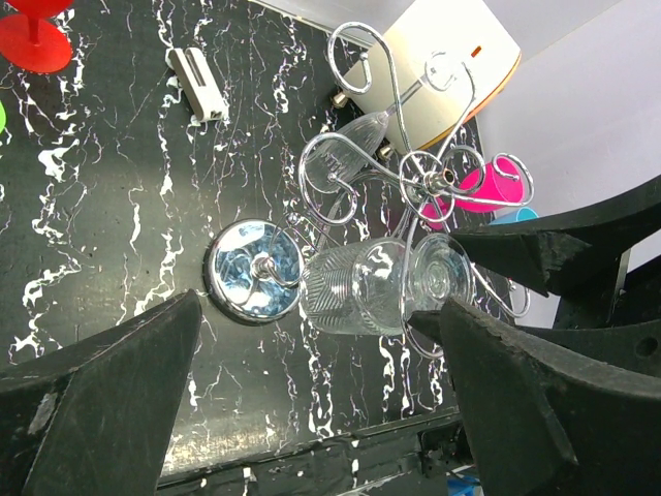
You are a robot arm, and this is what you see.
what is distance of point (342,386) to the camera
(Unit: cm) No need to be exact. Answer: 59 cm
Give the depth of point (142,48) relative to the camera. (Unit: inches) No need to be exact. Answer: 22 in
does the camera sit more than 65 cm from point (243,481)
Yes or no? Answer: No
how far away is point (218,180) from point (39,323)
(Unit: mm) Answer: 272 mm
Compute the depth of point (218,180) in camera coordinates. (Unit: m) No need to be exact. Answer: 0.56 m
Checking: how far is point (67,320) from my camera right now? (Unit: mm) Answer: 426 mm
